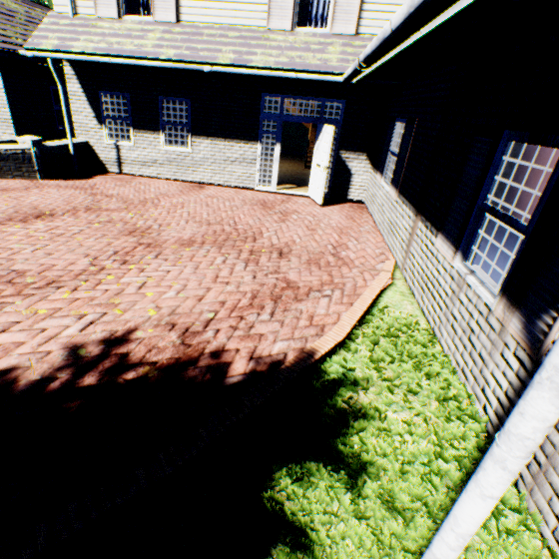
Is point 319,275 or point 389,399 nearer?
point 389,399

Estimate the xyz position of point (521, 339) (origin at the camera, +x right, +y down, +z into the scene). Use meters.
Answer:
(2.04, 0.50, 2.83)

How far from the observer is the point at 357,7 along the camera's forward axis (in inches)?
320

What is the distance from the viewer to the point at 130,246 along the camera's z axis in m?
5.64

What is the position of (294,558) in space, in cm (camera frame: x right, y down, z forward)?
(9, 172, 207)

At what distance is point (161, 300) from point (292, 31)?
8600 mm

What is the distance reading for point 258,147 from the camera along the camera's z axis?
1011cm

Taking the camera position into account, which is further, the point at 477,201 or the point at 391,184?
the point at 391,184

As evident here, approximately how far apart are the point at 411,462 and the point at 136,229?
6.00 meters

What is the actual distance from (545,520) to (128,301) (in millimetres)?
4435

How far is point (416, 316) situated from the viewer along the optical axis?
4965 mm

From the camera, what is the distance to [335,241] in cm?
732

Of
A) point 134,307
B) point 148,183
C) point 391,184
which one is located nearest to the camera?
point 134,307

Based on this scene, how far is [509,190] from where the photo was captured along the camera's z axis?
966cm

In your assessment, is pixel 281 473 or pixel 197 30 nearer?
pixel 281 473

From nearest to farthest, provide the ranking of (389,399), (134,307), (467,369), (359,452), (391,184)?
(359,452), (389,399), (467,369), (134,307), (391,184)

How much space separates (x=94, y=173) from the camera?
34.8 feet

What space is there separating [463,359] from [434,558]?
7.98ft

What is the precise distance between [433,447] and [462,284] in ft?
6.18

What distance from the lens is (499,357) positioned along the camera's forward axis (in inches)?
123

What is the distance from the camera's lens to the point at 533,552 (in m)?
2.32

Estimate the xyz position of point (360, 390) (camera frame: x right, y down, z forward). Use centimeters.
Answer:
(85, 116, 347)

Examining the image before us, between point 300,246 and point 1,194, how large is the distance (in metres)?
7.12
